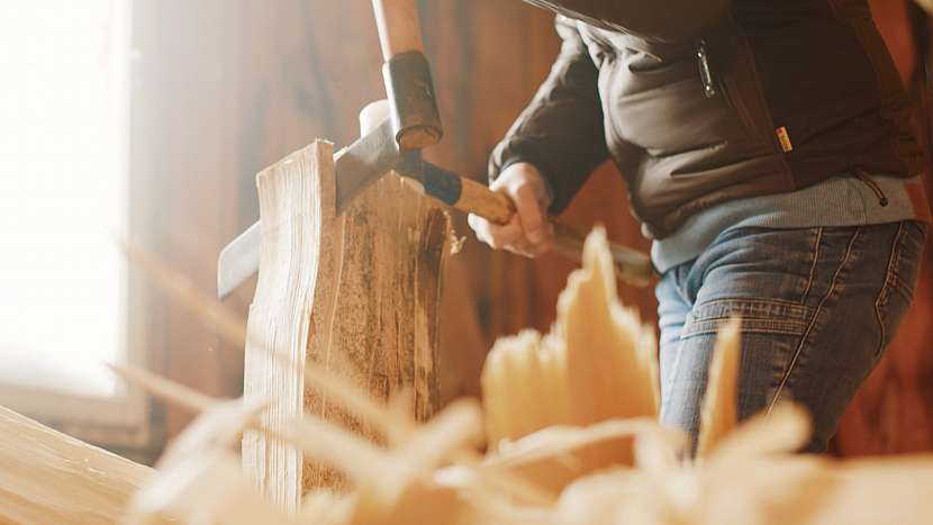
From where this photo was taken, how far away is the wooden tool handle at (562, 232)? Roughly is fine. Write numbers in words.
Two hundred twenty-nine centimetres.
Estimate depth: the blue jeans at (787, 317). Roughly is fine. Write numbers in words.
One hundred seventy-nine centimetres.
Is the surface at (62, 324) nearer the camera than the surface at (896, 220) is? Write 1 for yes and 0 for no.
0
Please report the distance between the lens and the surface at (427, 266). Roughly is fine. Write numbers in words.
One hundred eighty-nine centimetres.
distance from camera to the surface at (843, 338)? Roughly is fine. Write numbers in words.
One hundred eighty centimetres.
